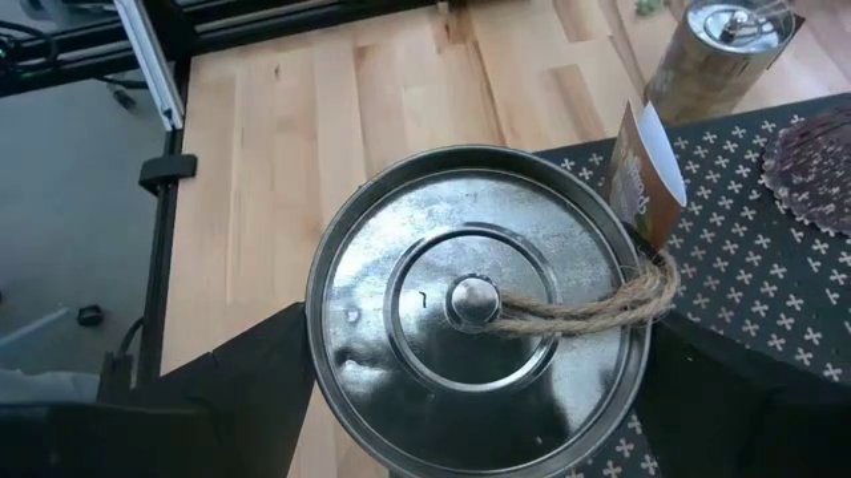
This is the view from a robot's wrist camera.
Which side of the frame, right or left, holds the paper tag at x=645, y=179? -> Right.
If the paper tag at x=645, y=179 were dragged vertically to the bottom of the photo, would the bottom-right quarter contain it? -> Yes.
